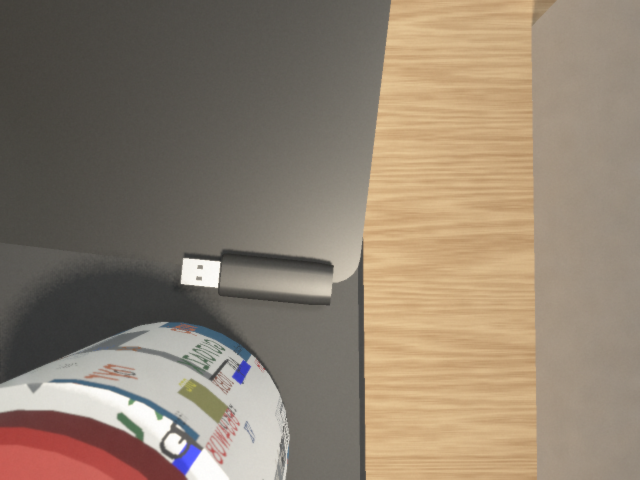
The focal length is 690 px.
> is the plug at column 262, row 278 closer than 0.1 metres to the camera
Answer yes or no.
No
> How far away from the viewer does point column 118, row 478 sit, in meters? Answer in a sentence.
The range from the camera to point column 118, row 478 is 0.101 metres.
> Point column 17, row 472 closer than point column 157, row 406? Answer yes or no.
Yes
> Relative to the camera, is point column 141, row 415 nearer than point column 187, row 275? Answer yes or no.
Yes
> Which is nearer in depth, point column 106, row 453 or point column 161, row 397? Answer in a sentence.
From the camera's viewpoint, the closer of point column 106, row 453 and point column 161, row 397 is point column 106, row 453.
